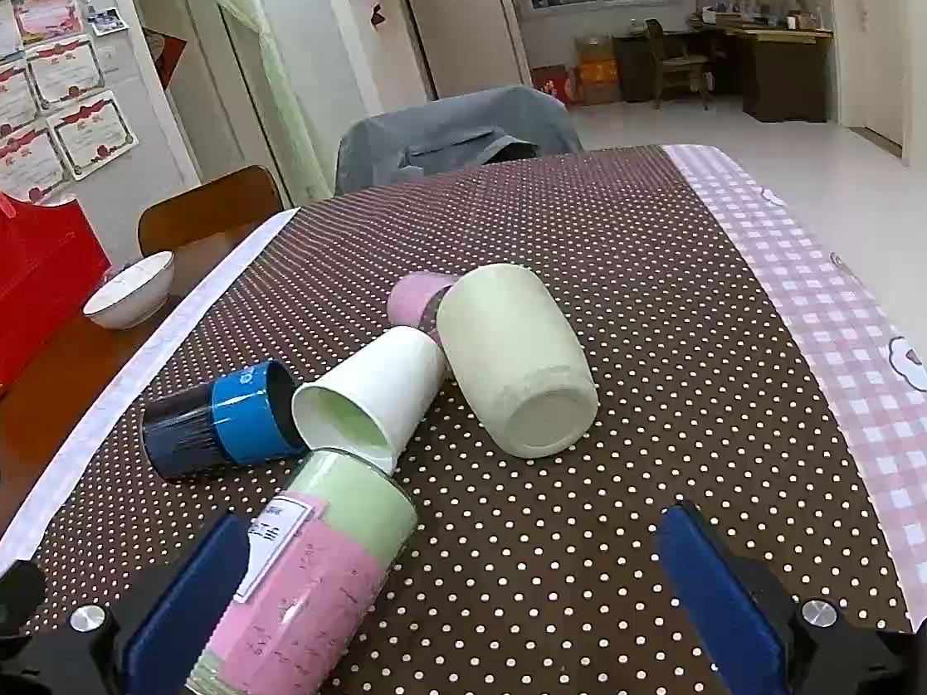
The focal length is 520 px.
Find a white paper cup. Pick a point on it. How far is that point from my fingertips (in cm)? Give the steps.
Where the fingertips would meet: at (457, 509), depth ≈ 12.9 cm
White paper cup: at (369, 386), depth ≈ 27.9 cm
Forward = object depth - fingertip depth = 27.9 - 12.9 = 15.0 cm
Right of the fingertips ≈ -4.7 cm
Down from the fingertips ≈ -2.6 cm
Straight-line distance = √(forward² + right² + down²) = √(15.0² + (-4.7)² + (-2.6)²) = 15.9 cm
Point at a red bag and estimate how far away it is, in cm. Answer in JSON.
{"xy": [42, 263], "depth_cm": 75.1}
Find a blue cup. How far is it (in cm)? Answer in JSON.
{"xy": [236, 420], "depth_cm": 30.1}
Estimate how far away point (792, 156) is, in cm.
233.2
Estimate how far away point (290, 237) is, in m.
0.72
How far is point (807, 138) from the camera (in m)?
2.53
